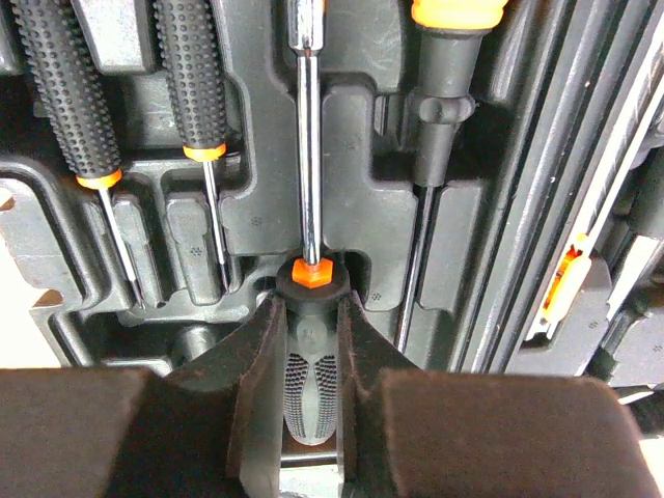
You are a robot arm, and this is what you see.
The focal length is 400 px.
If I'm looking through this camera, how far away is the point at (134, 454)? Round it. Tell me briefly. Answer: Along the camera's viewing axis, the point at (134, 454) is 3 cm out.
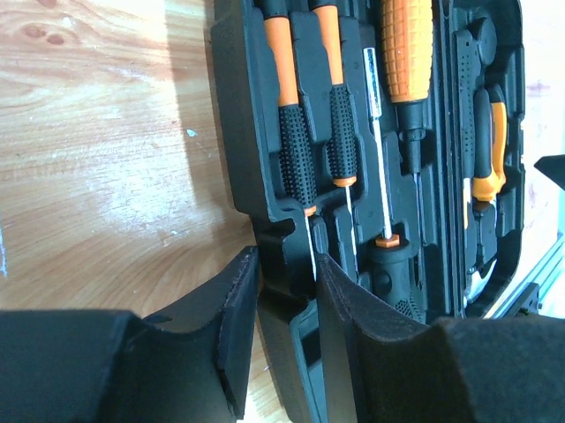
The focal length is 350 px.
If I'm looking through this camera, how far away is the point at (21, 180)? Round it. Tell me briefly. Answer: Along the camera's viewing axis, the point at (21, 180) is 10 cm out.
